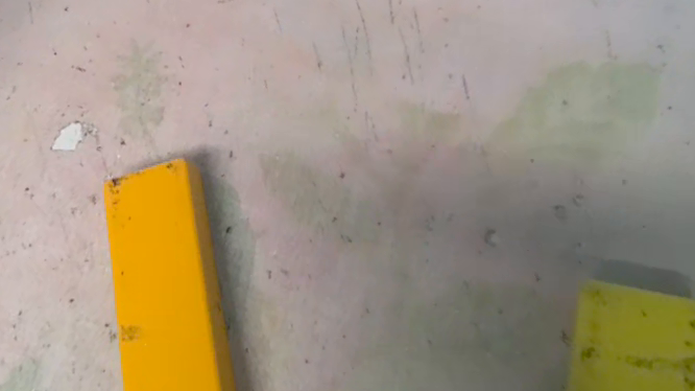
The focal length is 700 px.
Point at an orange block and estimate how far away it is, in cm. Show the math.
Position in the image: (171, 332)
Endpoints: (118, 339), (227, 328)
Span in the image = sqrt((227 - 118)^2 + (339 - 328)^2) = 110 px
Actual span: about 3.2 cm
Distance = focal length * actual span / span in the image = 700 * 3.2 / 110 = 20.4 cm
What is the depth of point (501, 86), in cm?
21.7
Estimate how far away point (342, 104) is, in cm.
22.9
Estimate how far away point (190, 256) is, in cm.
20.9
